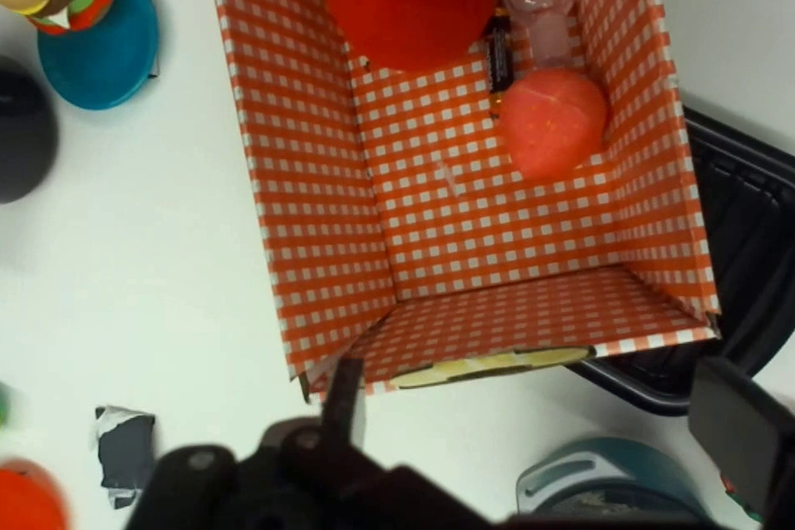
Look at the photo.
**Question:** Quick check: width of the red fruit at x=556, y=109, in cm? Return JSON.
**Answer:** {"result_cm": 4.8}

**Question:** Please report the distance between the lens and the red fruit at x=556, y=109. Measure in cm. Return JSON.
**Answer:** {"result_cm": 27.7}

